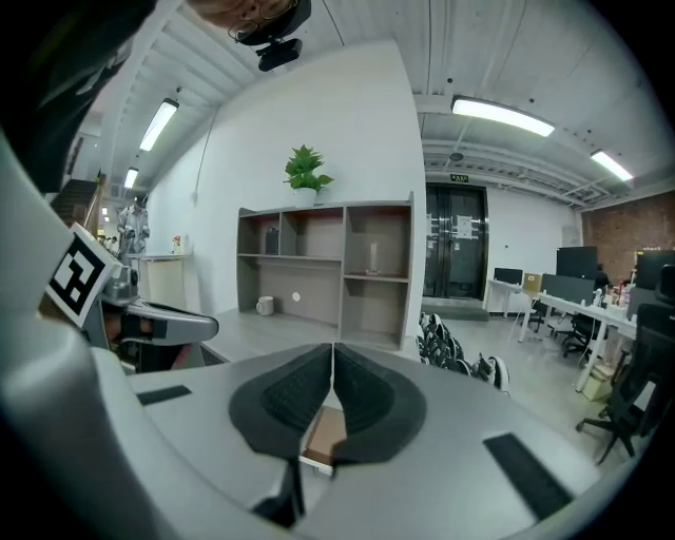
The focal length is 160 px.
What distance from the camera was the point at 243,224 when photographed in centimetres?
81.3

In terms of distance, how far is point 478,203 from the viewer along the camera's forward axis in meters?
2.549

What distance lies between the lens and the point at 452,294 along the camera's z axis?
2.868m

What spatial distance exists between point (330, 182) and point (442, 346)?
1.430 metres

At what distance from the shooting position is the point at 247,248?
2.794 feet

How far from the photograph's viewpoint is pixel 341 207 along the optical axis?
1.989 ft

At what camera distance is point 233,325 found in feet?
2.157

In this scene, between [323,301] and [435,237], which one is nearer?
[323,301]

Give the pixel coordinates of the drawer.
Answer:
[322, 438]

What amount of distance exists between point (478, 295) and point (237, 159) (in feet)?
14.259

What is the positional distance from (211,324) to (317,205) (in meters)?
0.725

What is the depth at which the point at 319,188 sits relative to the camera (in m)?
0.709

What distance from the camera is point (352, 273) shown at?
661 mm

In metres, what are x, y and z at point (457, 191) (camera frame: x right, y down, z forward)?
(2.537, -1.592, 2.696)

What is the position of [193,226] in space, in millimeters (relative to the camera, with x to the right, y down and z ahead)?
(-1409, -403, 1236)

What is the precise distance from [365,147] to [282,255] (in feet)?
2.186

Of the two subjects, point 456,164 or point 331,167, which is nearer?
point 331,167

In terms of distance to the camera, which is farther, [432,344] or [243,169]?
[432,344]
